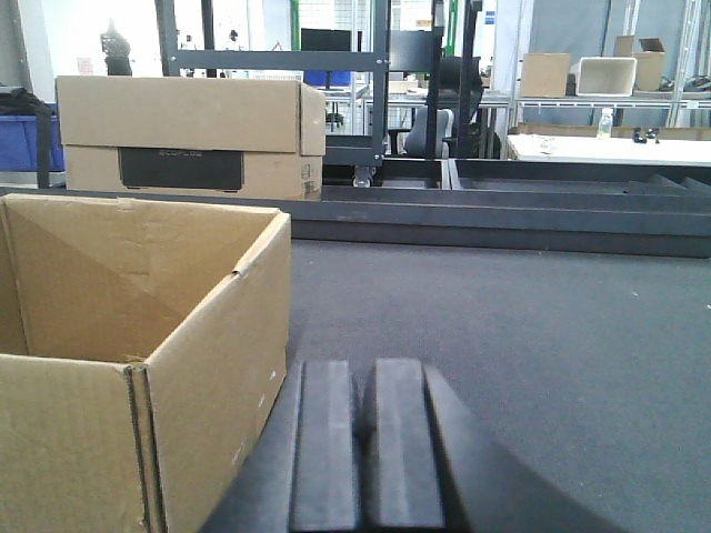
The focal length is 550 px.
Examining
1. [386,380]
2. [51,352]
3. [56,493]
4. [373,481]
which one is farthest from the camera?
[51,352]

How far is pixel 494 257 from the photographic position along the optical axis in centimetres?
95.4

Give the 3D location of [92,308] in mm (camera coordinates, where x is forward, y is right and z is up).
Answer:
(631, -297, -68)

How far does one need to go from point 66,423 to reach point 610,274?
82.4 centimetres

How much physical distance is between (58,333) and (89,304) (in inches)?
2.29

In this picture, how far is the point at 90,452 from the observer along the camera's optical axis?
0.295 metres

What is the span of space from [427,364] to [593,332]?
0.779ft

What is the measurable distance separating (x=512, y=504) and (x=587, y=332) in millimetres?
715

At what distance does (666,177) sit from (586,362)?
4.720ft

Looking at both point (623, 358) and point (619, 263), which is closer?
point (623, 358)

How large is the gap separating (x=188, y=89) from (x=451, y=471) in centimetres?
104.6

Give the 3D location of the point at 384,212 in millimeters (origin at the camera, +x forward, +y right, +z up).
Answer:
(1002, 56, 65)

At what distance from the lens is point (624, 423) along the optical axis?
54.7 centimetres

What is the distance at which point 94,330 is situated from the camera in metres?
0.640

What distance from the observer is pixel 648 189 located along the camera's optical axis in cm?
171.7

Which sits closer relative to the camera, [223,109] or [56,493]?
[56,493]

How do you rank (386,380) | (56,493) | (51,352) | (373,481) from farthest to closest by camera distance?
1. (51,352)
2. (56,493)
3. (386,380)
4. (373,481)

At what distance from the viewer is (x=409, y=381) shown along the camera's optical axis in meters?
0.099

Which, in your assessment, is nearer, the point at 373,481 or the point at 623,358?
the point at 373,481

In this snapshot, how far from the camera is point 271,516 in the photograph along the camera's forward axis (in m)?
0.068

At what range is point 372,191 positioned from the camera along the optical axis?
1.239 metres

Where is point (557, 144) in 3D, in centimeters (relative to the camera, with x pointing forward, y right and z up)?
(228.1, 83.7, 42.7)

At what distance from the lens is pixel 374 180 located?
74.68 inches
